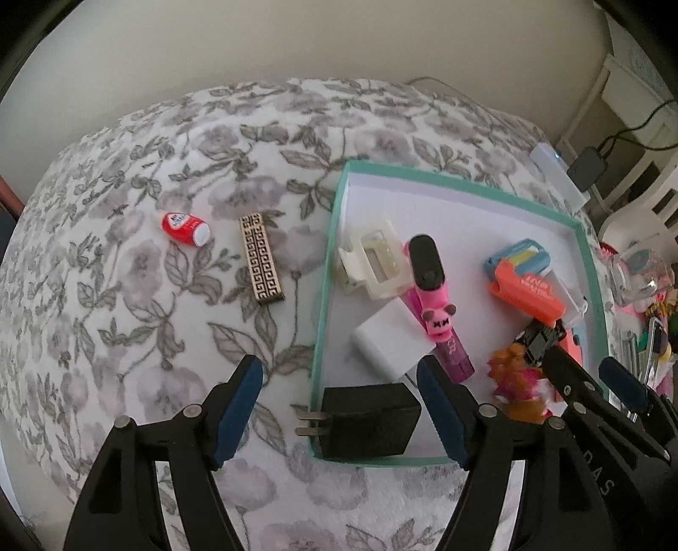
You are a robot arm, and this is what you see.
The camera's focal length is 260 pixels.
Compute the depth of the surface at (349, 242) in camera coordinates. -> Estimated at 19 cm.
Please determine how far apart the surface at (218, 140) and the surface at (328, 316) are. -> About 26 cm.
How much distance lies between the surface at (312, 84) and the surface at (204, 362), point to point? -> About 42 cm.
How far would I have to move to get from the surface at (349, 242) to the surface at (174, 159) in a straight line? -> Roughly 25 cm.
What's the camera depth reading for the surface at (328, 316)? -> About 19 cm from the camera.
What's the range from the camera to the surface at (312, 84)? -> The depth is 32 cm.
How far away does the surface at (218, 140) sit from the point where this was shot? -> It's about 26 cm away.
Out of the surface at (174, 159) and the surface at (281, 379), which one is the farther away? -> The surface at (174, 159) is further away.
